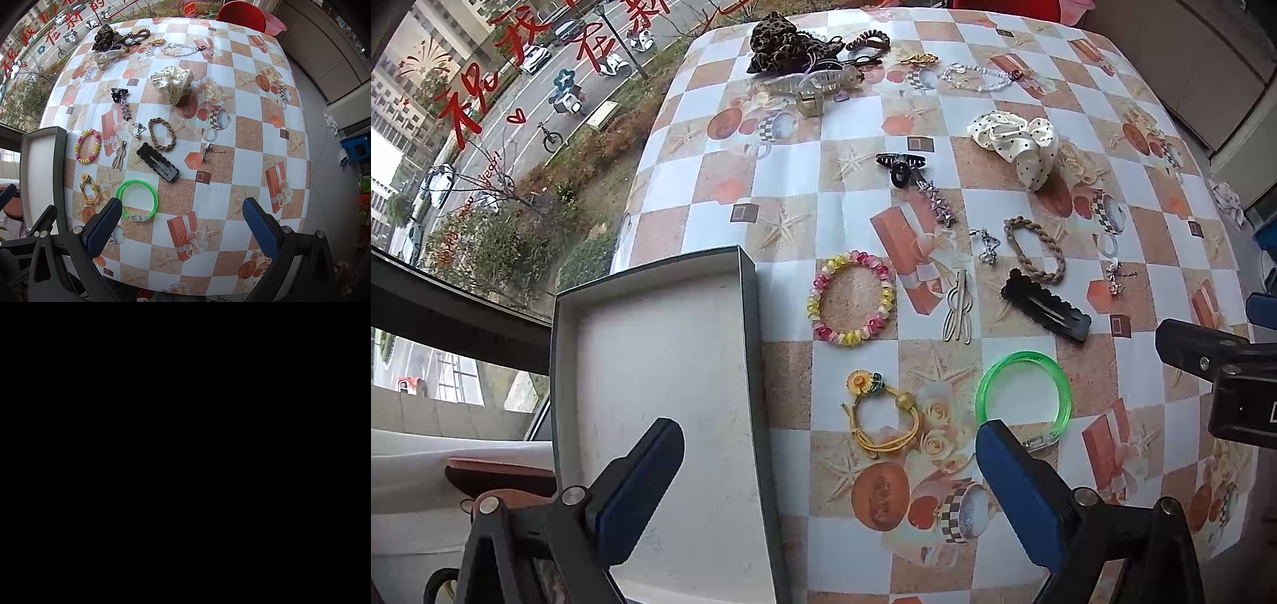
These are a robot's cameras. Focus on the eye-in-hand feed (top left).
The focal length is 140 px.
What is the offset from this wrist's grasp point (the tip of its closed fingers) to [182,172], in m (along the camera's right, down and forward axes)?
(0.000, -0.013, 0.118)

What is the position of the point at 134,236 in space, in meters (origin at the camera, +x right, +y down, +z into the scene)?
(-0.089, 0.146, 0.231)

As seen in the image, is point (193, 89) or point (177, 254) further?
point (193, 89)

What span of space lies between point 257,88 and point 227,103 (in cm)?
9.7

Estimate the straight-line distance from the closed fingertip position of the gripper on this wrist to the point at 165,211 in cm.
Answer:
12.6

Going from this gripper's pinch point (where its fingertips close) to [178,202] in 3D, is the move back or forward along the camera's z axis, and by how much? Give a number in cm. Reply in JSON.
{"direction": "forward", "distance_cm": 11.1}

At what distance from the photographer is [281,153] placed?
0.247 m

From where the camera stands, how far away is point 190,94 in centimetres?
26.7

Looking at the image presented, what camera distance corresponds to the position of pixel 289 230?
5.9 cm

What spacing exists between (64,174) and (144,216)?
21.4 cm

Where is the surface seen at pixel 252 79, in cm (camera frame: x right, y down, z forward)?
(16.9, -18.9, 27.3)

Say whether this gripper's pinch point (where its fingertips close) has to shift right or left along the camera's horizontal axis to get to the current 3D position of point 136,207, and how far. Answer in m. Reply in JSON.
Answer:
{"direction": "left", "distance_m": 0.082}

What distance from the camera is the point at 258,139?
9.98 inches

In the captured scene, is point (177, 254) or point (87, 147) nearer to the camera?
point (177, 254)

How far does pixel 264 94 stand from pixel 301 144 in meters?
0.148

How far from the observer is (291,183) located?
236mm

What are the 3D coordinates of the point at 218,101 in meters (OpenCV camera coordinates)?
(0.075, -0.114, 0.264)

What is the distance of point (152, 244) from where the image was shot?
229 millimetres

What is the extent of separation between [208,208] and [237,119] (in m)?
0.178

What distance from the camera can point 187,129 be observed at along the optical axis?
257 mm

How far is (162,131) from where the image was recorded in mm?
257

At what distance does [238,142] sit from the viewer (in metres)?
0.253

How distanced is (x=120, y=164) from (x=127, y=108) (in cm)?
11.2

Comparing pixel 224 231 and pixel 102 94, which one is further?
pixel 102 94

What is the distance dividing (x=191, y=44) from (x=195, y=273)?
1.755 ft
